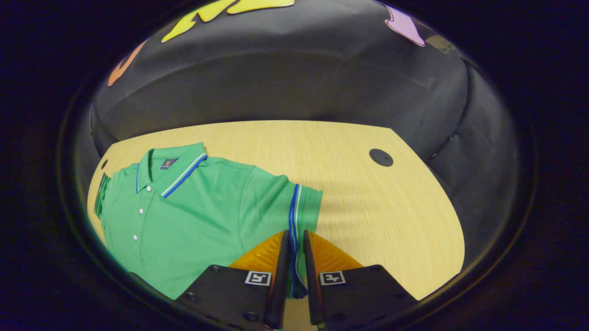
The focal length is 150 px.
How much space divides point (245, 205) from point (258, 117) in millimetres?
258

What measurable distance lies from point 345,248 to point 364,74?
38.4 cm

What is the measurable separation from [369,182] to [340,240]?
4.45 inches

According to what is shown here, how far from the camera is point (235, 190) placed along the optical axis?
17.8 cm

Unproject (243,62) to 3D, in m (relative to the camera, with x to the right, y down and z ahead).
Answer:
(-0.104, -0.247, 0.211)

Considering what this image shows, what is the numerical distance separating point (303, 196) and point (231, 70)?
31.0cm

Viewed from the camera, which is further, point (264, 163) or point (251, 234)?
point (264, 163)

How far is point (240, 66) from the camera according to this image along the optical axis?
0.712 feet

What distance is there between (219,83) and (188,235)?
0.323 m

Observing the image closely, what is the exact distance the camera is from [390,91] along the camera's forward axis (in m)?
0.282

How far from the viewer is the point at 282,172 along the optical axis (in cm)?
20.8

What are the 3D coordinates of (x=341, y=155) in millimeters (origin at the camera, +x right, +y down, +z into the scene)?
(82, -28, 250)

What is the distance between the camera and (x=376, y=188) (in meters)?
0.196

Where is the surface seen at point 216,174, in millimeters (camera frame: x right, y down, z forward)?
(-112, 8, 191)

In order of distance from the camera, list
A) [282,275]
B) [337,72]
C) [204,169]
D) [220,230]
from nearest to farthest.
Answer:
1. [282,275]
2. [220,230]
3. [204,169]
4. [337,72]

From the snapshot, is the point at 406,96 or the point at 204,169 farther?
the point at 406,96

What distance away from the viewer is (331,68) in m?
0.242

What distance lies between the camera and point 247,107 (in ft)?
1.000

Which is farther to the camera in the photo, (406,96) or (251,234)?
(406,96)

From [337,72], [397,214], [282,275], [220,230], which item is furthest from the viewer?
[337,72]

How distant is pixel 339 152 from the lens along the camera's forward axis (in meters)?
0.255

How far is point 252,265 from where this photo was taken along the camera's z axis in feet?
0.248

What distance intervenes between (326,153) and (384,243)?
183mm
